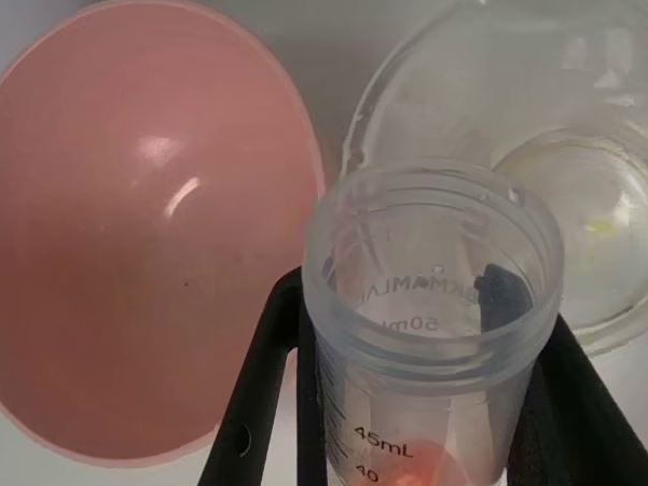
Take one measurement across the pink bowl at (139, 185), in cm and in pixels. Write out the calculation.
Actual size ≈ 15.1 cm
Opposite edges: (18, 424), (224, 18)
Size in pixels = √((224 - 18)² + (424 - 18)²) = 455 px
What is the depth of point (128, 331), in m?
0.29
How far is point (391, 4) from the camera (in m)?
0.27
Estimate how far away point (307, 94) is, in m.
0.28
